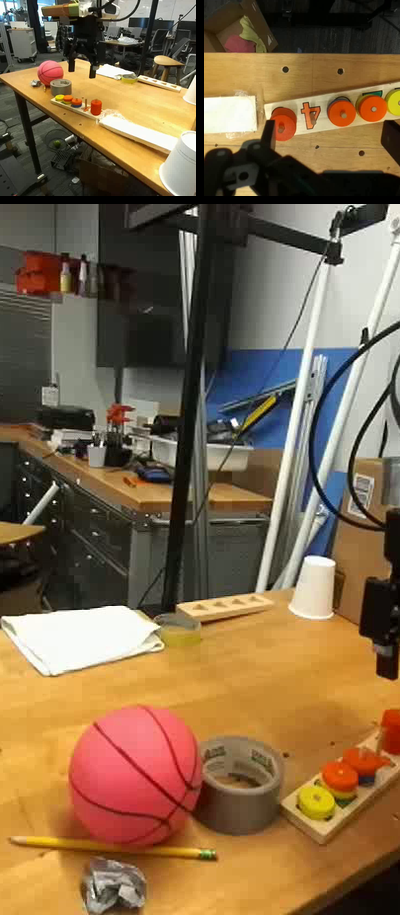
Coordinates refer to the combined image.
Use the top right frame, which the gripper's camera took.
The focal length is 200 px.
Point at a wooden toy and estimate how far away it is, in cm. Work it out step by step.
Pixel: (343, 111)
Edges: (338, 91), (344, 126)
Span in the image = √((344 - 338)² + (126 - 91)²) = 36 px
Actual span ≈ 5.0 cm
Depth = focal length × actual span / span in the image = 200 × 5.0 / 36 = 27.8 cm
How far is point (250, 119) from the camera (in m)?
0.29
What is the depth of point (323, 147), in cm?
30.8
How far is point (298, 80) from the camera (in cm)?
29.5
